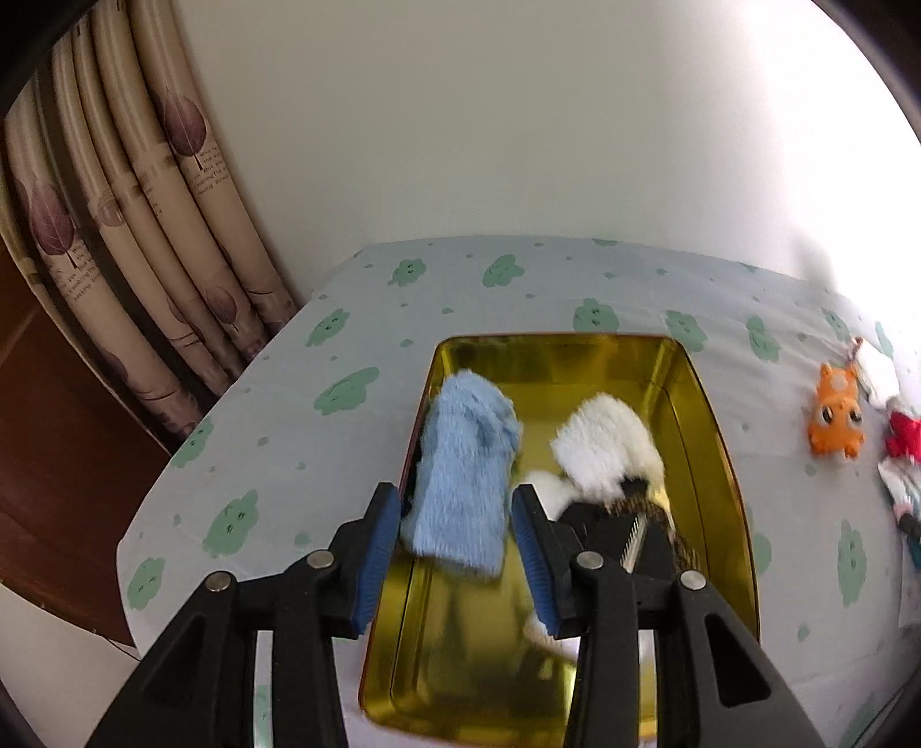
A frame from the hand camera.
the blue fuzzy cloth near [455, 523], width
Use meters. 0.05 m.
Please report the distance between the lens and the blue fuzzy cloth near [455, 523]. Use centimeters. 16 cm.
